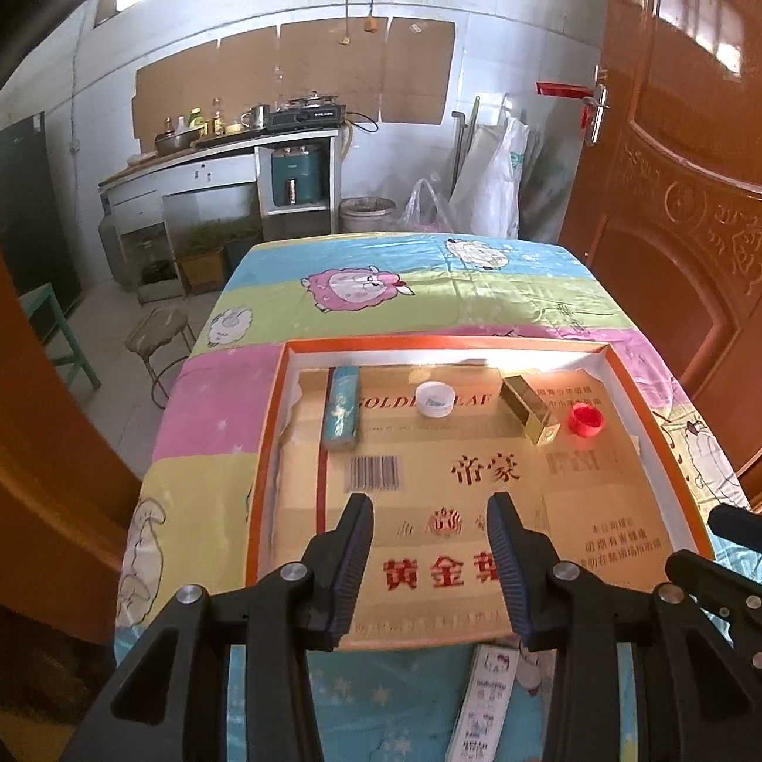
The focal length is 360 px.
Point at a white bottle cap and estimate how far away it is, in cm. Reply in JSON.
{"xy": [434, 395], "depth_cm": 27.7}
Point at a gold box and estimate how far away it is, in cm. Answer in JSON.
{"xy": [531, 411], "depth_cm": 26.5}
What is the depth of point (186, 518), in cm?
19.8
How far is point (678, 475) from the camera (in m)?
0.23
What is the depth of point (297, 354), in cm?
28.6
